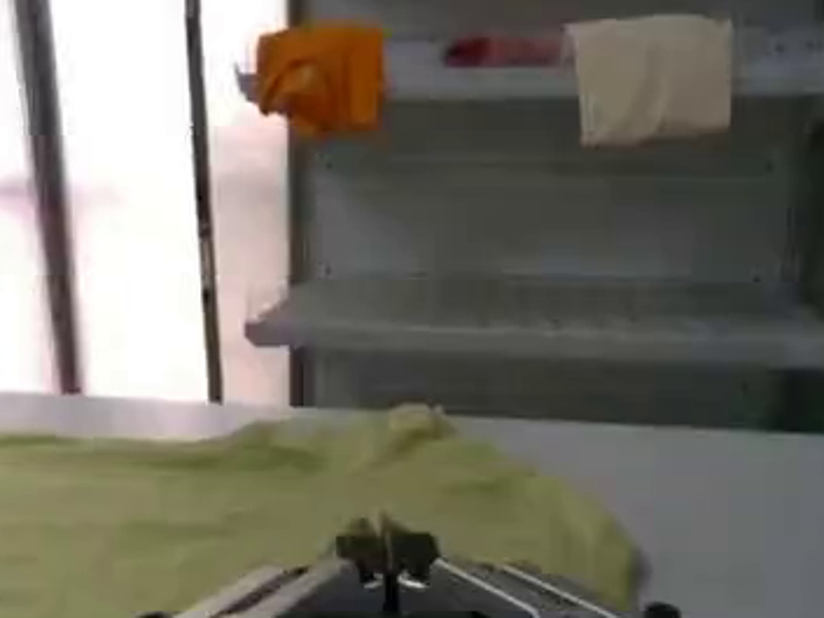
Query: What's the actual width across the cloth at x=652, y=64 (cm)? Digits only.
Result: 19.3
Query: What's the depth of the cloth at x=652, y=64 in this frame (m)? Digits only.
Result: 0.998
